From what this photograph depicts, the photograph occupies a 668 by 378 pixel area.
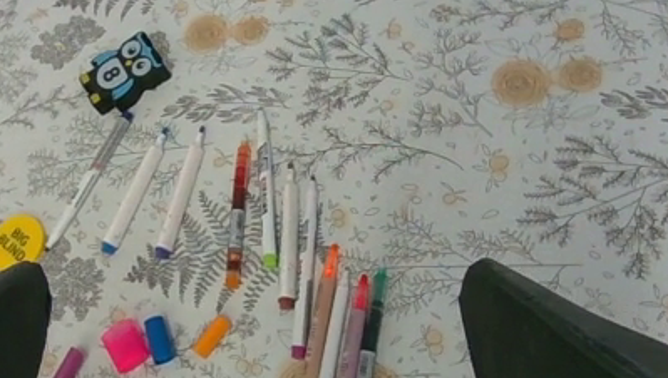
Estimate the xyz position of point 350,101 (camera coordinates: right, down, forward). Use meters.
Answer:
(0.011, -0.067, 0.560)

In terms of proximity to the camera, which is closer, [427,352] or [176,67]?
[427,352]

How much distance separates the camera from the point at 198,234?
53.7cm

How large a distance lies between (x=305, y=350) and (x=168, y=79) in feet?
0.868

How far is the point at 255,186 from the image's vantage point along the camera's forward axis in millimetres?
545

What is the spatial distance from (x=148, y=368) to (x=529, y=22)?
0.379 meters

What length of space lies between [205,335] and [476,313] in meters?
0.378

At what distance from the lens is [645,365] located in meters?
0.093

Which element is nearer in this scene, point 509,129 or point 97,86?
point 509,129

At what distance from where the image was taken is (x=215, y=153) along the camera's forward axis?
0.565 metres

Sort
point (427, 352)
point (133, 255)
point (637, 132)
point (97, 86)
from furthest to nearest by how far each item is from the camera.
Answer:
point (97, 86)
point (133, 255)
point (637, 132)
point (427, 352)

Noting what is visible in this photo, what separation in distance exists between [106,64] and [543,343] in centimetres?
55.4

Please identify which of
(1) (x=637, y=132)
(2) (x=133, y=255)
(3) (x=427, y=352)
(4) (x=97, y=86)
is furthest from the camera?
(4) (x=97, y=86)

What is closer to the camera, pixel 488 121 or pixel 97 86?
pixel 488 121

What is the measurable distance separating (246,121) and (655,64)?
29.6 cm

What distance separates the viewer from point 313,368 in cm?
47.4

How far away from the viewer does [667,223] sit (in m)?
0.478

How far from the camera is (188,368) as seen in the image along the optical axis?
19.57 inches

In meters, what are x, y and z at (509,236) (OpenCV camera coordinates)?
(0.115, 0.032, 0.494)

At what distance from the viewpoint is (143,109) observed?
59.6 centimetres

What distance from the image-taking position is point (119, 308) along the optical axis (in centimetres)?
52.6

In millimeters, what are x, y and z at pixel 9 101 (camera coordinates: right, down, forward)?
(-296, -80, 630)

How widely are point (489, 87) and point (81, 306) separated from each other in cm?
34.5
